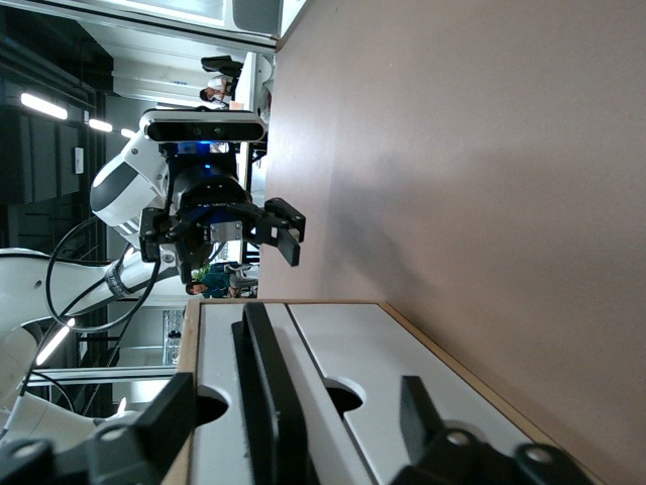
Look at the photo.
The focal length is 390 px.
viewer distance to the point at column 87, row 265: 61 centimeters
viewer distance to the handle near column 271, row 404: 17 centimeters
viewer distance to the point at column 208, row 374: 24 centimeters
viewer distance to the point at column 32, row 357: 60 centimeters
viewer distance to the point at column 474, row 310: 29 centimeters
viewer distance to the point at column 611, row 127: 20 centimeters
